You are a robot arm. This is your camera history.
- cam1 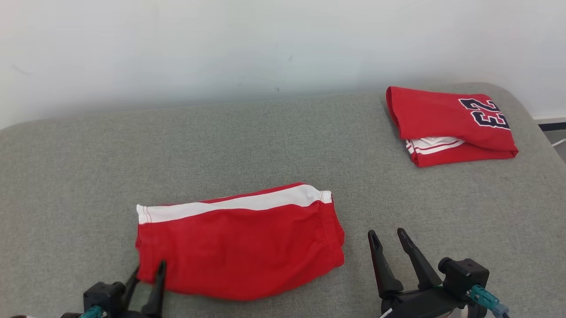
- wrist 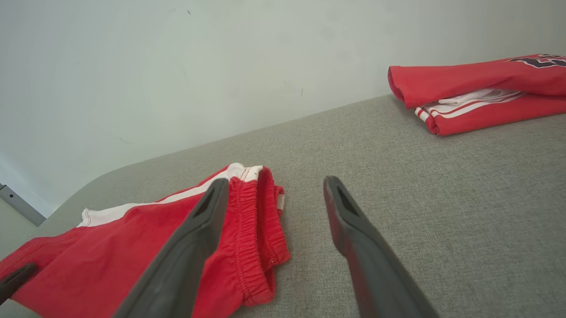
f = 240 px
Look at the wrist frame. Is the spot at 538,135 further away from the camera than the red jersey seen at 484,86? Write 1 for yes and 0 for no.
0
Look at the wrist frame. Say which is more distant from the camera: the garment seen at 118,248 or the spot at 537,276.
The garment seen at 118,248.
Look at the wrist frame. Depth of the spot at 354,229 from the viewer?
Around 7.9 cm.
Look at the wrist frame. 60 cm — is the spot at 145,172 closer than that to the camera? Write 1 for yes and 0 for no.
1
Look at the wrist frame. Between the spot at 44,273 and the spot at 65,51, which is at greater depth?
The spot at 65,51.
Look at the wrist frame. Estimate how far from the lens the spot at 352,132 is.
Around 31.4 cm.
